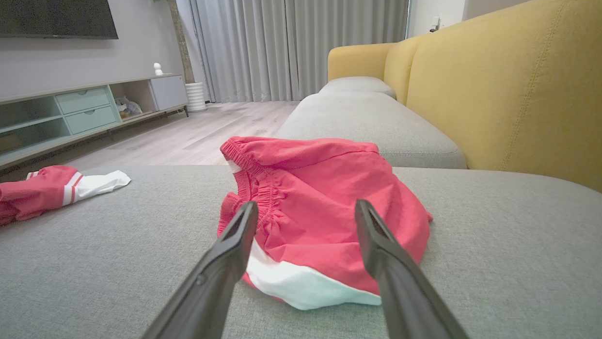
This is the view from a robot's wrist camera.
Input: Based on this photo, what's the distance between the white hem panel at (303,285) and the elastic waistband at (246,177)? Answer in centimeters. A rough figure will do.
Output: 16
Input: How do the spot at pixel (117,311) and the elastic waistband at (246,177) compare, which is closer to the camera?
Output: spot at pixel (117,311)
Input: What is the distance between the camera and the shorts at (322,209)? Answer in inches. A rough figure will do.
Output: 9
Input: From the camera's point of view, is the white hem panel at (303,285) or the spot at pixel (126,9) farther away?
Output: spot at pixel (126,9)
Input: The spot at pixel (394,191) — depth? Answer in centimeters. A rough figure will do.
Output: 25
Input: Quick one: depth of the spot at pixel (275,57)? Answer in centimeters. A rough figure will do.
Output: 357
